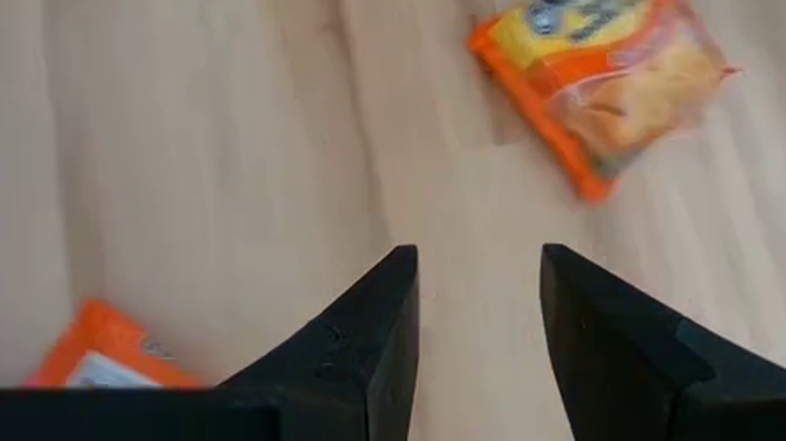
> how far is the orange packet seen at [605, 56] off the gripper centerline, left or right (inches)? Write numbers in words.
Right by three inches
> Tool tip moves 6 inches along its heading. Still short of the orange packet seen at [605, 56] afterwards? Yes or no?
Yes
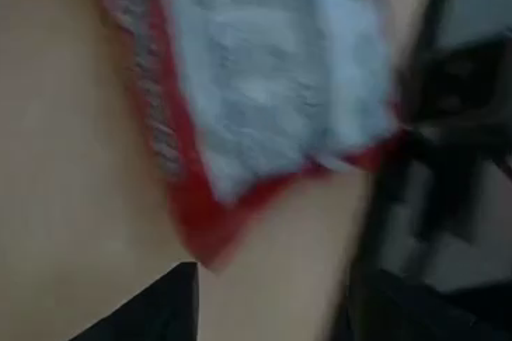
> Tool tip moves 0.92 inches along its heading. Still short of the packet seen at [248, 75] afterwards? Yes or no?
Yes
